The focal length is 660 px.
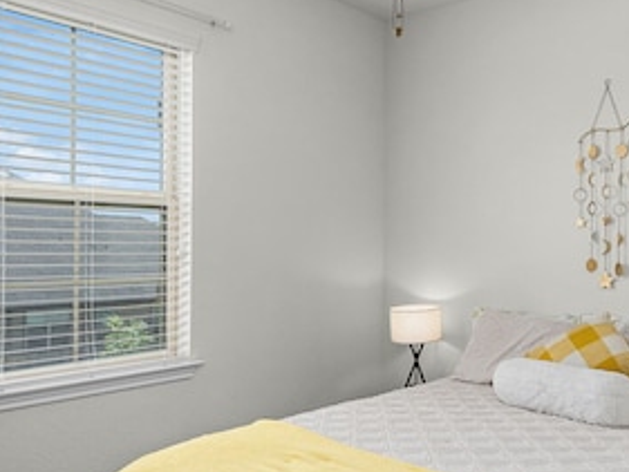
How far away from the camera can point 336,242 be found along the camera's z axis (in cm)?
381

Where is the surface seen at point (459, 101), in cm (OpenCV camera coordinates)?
(83, -75, 371)

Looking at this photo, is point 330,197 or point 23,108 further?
point 330,197

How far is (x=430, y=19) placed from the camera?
3899 millimetres

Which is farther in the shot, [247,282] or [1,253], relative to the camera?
[247,282]

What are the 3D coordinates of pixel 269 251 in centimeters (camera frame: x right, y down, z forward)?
(-20, 9, 349)

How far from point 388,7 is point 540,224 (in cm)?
158

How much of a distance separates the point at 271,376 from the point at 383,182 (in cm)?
138

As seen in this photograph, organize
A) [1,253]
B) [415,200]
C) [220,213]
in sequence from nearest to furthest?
[1,253] → [220,213] → [415,200]

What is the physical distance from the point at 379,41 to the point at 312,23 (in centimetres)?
55

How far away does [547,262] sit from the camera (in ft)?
10.6

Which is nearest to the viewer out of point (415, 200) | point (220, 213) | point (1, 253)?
point (1, 253)

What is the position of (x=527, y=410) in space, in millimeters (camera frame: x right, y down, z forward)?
(846, 696, 2469)

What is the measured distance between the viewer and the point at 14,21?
282cm

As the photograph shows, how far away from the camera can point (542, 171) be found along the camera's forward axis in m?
3.27

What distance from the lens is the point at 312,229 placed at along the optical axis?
369 cm

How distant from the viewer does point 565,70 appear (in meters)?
3.21

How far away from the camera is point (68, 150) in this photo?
2928 mm

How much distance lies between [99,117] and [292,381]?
1536mm

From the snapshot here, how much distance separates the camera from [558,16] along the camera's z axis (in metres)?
3.25

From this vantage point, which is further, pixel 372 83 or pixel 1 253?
pixel 372 83

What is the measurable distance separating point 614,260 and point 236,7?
217cm

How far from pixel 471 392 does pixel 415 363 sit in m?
0.80
